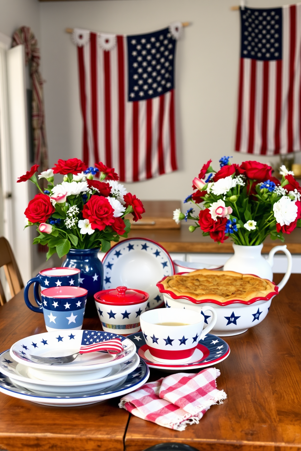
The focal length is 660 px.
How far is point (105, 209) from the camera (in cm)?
138.5
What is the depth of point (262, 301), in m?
1.363
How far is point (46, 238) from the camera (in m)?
1.450
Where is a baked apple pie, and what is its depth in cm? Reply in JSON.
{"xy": [218, 286], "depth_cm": 144.3}
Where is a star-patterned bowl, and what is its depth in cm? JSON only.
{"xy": [226, 314], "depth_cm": 134.8}
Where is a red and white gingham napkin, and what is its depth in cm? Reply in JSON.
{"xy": [176, 399], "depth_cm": 108.9}
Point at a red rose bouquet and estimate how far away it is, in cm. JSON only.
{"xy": [80, 208], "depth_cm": 145.5}
